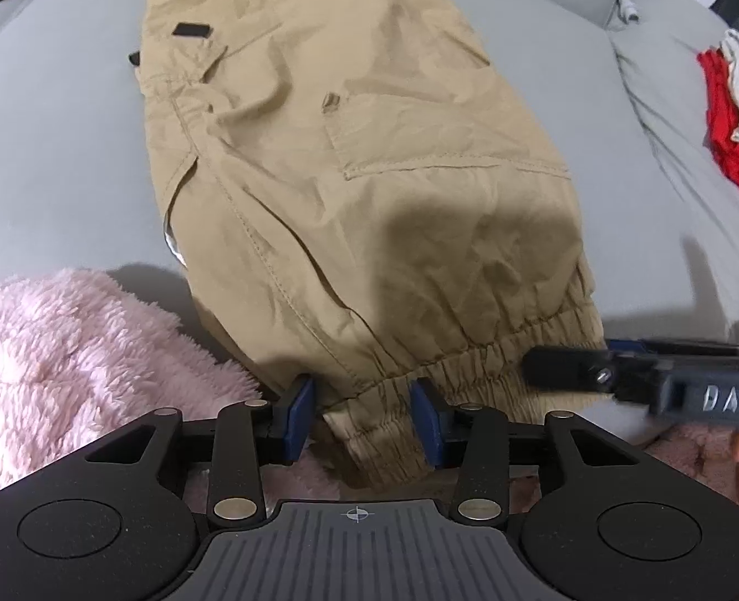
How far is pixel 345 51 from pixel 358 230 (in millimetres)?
146

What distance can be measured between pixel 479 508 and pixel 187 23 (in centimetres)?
30.9

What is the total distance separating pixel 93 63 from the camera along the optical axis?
21.9 cm

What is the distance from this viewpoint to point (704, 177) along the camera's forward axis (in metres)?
0.34

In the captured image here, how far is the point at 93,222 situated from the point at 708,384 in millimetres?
278

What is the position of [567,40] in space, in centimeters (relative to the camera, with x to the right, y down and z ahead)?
(25.1, -32.5, 40.1)

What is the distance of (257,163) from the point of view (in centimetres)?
16.5

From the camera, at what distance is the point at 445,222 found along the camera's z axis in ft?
0.49

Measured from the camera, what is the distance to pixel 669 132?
383 millimetres

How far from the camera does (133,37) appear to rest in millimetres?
235

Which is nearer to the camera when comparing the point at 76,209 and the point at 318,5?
the point at 76,209

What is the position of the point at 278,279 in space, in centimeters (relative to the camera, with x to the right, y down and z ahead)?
(-3.3, -0.7, 14.5)

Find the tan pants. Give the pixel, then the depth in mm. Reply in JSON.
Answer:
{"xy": [353, 167], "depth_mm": 158}

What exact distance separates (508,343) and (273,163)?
0.411ft

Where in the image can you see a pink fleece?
(49, 367)

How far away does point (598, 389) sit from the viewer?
5.72 inches

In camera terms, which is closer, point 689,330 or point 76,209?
point 76,209

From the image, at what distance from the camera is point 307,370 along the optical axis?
0.14 meters

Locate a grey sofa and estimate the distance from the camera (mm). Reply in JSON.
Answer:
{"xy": [21, 167], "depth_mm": 178}

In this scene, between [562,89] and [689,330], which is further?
[562,89]
